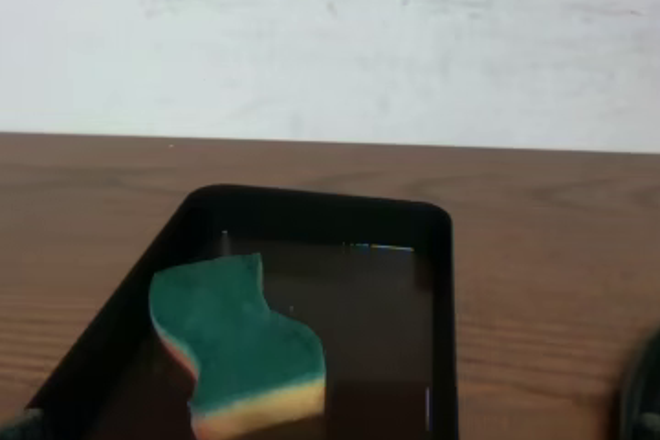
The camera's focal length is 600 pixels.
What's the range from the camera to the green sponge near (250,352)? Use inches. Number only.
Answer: 12
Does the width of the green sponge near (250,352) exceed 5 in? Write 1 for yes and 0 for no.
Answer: 0
